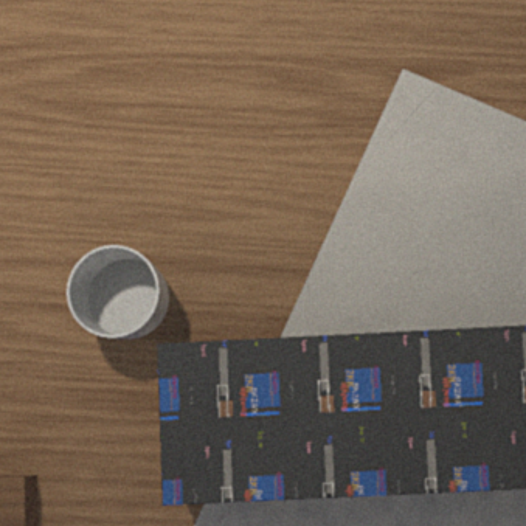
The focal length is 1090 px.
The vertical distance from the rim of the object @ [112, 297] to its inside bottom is 4 cm.
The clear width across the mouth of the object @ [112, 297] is 5 cm.
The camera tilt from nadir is 9°.
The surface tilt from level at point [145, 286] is 0°.
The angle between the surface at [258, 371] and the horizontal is 0°.
